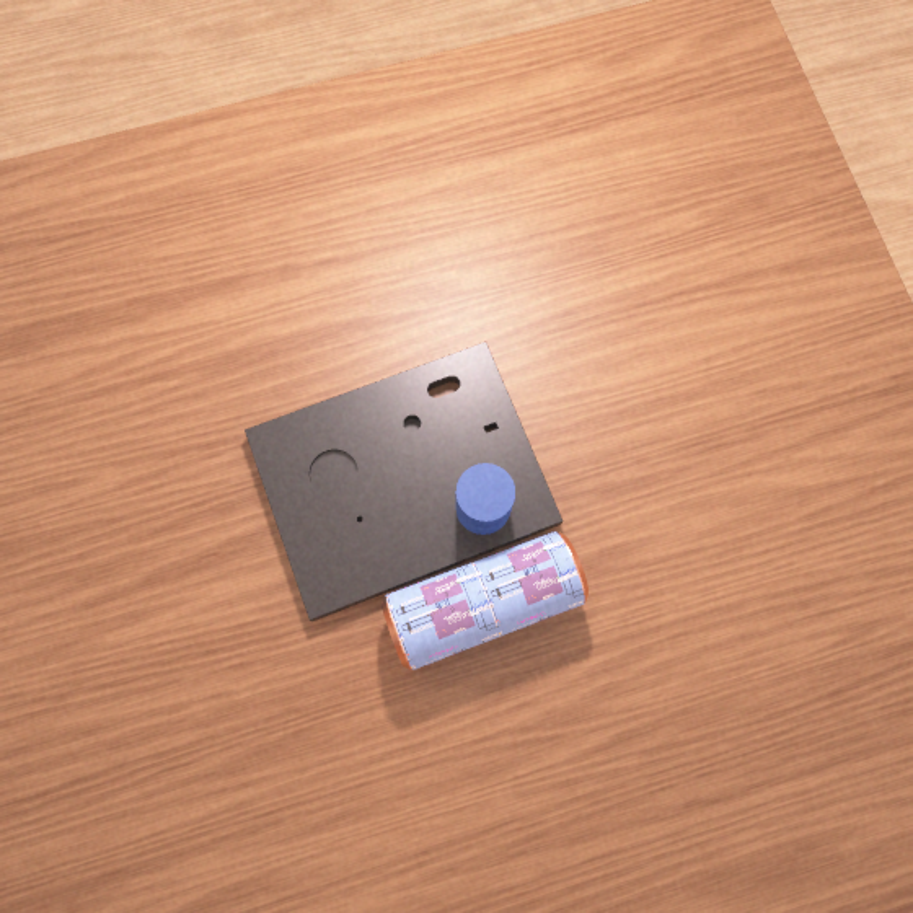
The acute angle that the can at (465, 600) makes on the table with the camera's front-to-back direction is 69°.
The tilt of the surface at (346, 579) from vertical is 90°.
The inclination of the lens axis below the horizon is 75°.
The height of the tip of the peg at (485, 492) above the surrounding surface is 0.05 m.
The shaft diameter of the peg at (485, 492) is 0.04 m.
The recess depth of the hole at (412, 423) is 0.01 m.
